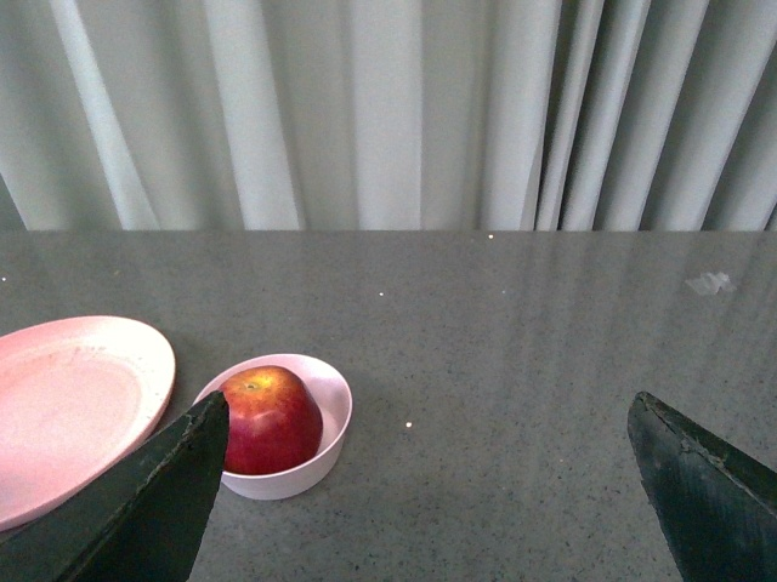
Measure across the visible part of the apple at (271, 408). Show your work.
Real size ≈ 7.7 cm
Endpoints: (269, 365), (275, 471)
Size in pixels = √((275 − 269)² + (471 − 365)²) = 106 px
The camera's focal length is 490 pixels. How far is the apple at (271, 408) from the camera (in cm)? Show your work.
Depth = focal length × real size ÷ size in pixels = 490 × 7.7 ÷ 106 = 35.6 cm
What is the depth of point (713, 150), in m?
0.631
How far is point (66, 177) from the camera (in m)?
0.716
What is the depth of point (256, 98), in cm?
61.9
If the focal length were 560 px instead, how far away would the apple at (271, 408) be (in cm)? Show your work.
Depth = focal length × real size ÷ size in pixels = 560 × 7.7 ÷ 106 = 40.7 cm
